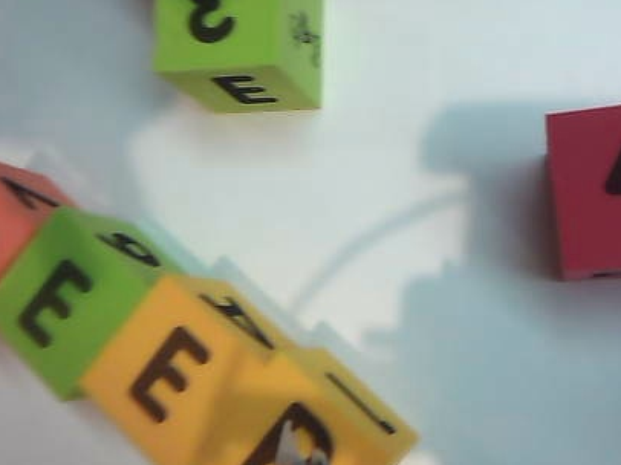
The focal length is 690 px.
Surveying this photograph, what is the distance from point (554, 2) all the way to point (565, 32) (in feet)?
0.045

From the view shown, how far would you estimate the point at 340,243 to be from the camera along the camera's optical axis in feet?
0.928

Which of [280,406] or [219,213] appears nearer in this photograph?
[280,406]

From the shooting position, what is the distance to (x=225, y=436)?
0.236 meters

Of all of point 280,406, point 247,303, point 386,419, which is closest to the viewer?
point 280,406

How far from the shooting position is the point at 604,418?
0.800ft

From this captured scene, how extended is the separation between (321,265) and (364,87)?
0.076m

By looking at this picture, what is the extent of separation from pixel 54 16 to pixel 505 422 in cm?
27.5

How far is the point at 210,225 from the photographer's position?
30.3cm

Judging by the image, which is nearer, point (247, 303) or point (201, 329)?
point (201, 329)

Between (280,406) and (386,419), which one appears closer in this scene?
(280,406)

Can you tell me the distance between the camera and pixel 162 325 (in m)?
0.248

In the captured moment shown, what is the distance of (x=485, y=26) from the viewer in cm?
27.4

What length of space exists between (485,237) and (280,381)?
0.314 feet

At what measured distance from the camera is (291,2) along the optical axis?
25.7 centimetres

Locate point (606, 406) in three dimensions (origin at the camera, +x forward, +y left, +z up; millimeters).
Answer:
(244, -106, -62)

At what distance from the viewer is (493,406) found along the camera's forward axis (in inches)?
10.10

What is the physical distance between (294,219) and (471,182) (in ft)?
0.245

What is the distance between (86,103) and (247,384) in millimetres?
167

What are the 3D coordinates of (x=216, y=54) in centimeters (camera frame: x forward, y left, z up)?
(25.3, 3.4, 6.4)

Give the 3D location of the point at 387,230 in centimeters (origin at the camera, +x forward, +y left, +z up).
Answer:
(27.7, -3.1, 0.1)

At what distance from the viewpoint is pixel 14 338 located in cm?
26.6

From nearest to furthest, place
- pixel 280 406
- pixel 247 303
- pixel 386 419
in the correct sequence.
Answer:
pixel 280 406 < pixel 386 419 < pixel 247 303
